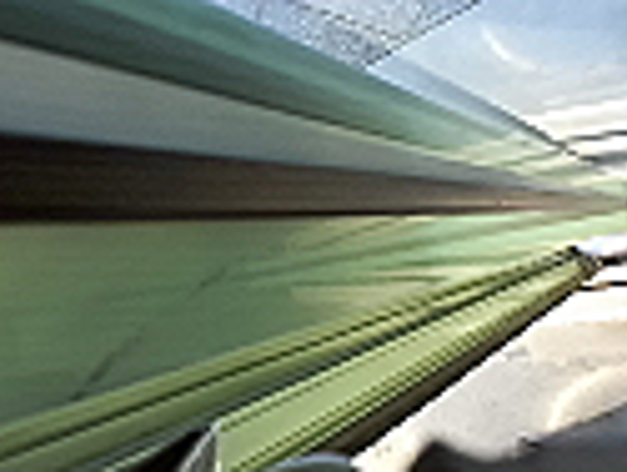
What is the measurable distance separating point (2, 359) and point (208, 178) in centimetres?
9.2

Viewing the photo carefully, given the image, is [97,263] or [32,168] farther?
[97,263]

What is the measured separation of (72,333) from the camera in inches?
6.38

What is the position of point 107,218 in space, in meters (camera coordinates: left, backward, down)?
(0.070, -0.151, -0.006)

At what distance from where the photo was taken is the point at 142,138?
0.159m

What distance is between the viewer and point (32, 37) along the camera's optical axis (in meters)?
0.142

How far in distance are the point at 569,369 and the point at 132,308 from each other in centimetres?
101.9

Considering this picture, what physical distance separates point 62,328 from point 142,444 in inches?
2.16

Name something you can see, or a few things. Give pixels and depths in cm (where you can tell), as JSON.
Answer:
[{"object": "pale grey band", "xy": [72, 92]}, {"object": "long dark strip", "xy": [198, 183], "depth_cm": 17.0}]

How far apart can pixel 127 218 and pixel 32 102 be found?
4.6 cm

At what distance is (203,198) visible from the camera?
0.565ft

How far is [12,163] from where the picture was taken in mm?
128

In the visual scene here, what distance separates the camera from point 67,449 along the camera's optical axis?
0.518 ft

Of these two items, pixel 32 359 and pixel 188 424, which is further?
pixel 188 424

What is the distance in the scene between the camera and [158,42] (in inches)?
6.99

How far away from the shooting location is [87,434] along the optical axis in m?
0.163

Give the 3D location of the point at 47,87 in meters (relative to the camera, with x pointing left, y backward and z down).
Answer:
(0.084, -0.142, -0.047)
